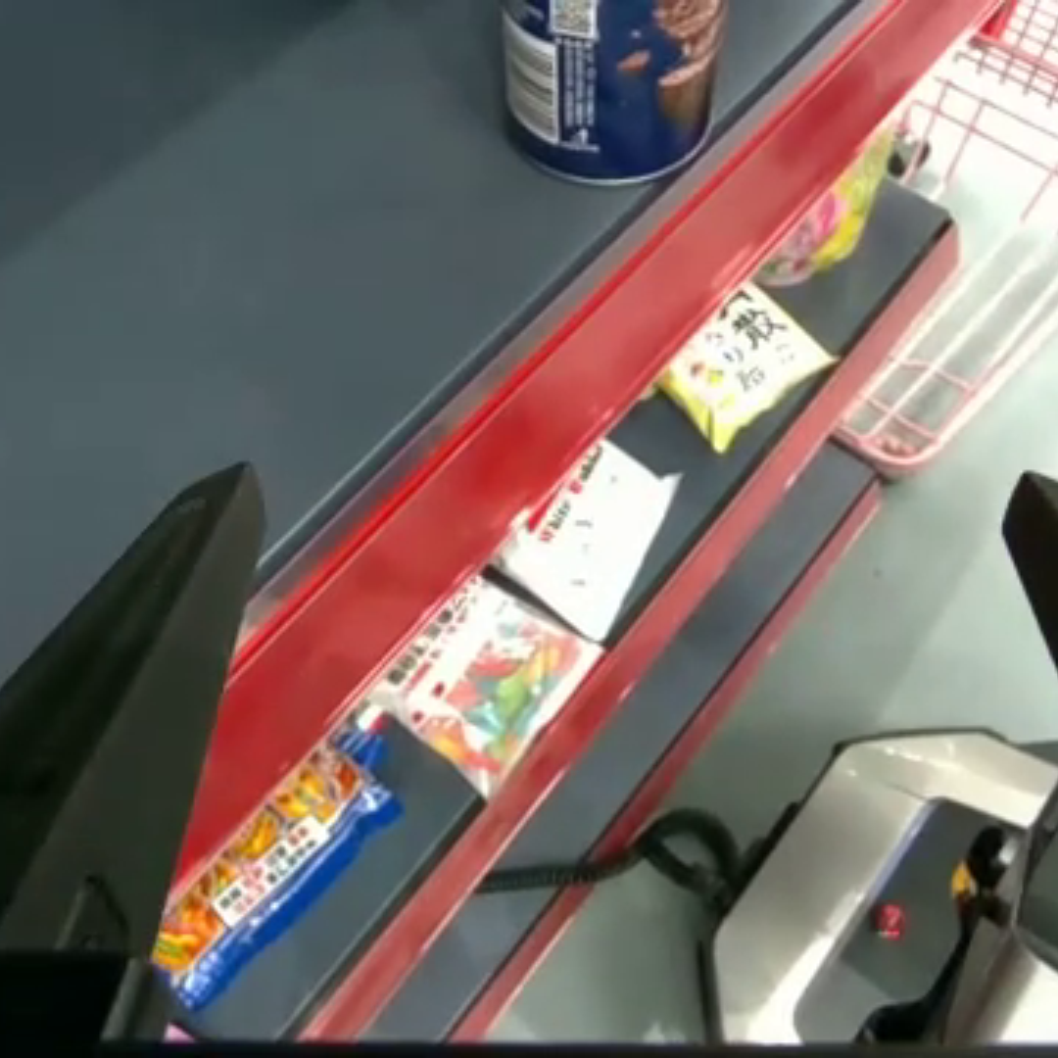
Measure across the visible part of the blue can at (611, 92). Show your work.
True size ≈ 5.8 cm
Opposite edges: (506, 92), (709, 92)
Apparent size = 709 − 506 = 203 px
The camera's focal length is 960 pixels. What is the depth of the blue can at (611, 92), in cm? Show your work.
Depth = focal length × true size ÷ apparent size = 960 × 5.8 ÷ 203 = 27.4 cm
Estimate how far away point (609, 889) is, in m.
1.022
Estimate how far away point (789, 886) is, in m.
0.877
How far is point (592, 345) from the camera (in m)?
0.276
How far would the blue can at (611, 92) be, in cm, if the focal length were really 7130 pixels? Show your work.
Depth = focal length × true size ÷ apparent size = 7130 × 5.8 ÷ 203 = 203.7 cm
